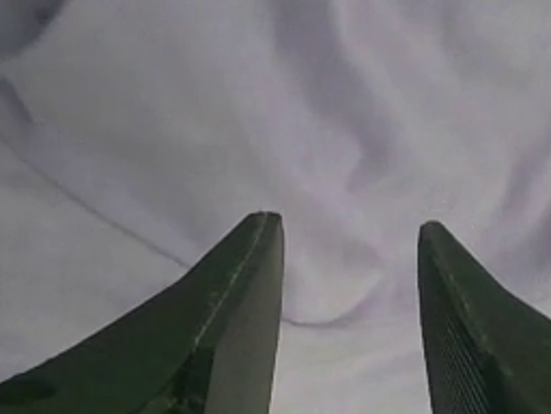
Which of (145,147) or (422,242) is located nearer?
(422,242)

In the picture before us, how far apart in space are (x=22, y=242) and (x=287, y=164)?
0.231 ft

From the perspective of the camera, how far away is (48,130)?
8.25 inches

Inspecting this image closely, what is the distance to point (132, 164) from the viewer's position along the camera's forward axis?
219 millimetres

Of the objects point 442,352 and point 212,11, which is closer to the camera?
point 442,352

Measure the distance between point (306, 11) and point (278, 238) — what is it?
98 millimetres

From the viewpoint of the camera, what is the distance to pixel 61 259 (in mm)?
223

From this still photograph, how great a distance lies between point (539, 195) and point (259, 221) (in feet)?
0.502

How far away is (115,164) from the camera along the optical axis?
8.58 inches

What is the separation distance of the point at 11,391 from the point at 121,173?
0.145 meters

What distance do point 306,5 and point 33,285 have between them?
0.328 ft

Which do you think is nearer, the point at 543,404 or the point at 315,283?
the point at 543,404

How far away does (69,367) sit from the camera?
0.276 feet

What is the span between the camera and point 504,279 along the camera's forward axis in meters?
0.276

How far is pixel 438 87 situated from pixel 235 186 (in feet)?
0.214

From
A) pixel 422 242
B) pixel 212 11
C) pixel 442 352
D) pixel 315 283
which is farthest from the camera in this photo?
pixel 315 283

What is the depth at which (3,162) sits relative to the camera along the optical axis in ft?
0.686

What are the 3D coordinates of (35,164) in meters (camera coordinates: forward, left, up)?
(0.212, 0.058, 0.011)

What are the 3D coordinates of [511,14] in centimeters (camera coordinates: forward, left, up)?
(23.9, -6.9, 5.6)

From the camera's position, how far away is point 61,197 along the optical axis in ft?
0.713

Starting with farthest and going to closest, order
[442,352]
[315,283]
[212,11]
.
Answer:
[315,283] → [212,11] → [442,352]

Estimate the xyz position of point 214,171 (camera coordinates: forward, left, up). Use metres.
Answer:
(0.225, 0.016, 0.010)

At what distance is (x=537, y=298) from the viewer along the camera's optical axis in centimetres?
28.4
